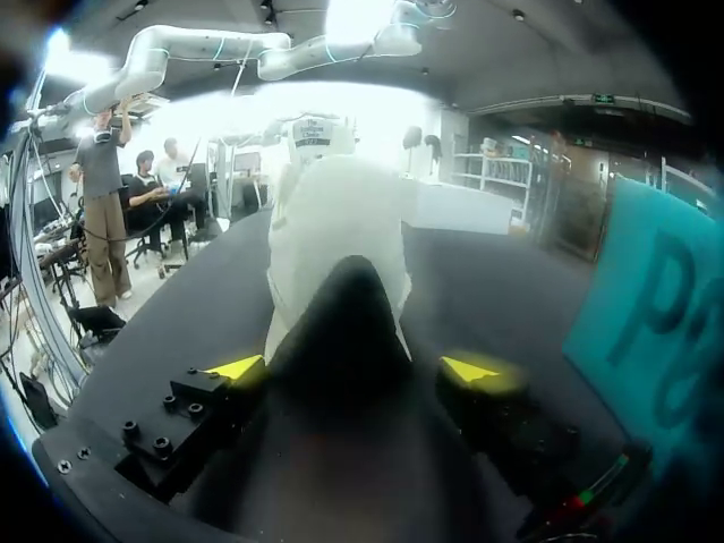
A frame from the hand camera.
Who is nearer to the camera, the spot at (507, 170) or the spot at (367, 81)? the spot at (507, 170)
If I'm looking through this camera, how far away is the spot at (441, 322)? 0.6 feet
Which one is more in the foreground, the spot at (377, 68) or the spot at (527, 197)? the spot at (527, 197)
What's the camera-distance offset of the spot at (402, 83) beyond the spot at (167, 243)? 5.7 feet
